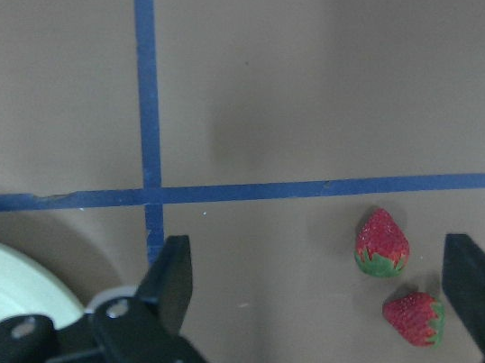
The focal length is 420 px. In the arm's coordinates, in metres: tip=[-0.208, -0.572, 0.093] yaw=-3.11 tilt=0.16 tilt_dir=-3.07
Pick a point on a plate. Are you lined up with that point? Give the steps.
Plate: at (24, 288)
Spot straight below the gripper: (284, 182)
Gap right in the picture ≈ -0.141 m
Gap up in the picture ≈ -0.047 m
Picture right, in the arm's axes = (cos(yaw), sin(yaw)) = (cos(-3.11), sin(-3.11)) = (-1.000, -0.032)
Picture up, in the arm's axes = (-sin(yaw), cos(yaw)) = (0.032, -1.000)
Move = gap right × picture right + gap up × picture up = -0.141 × (-1.000, -0.032) + (-0.047) × (0.032, -1.000) = (0.139, 0.052) m
Target = tip + move = (-0.208, -0.572) + (0.139, 0.052) = (-0.069, -0.520) m
Distance to move = √(0.139² + 0.052²) = 0.148 m
Lined up (within 0.02 m)? 0.148 ≥ 0.02, so no
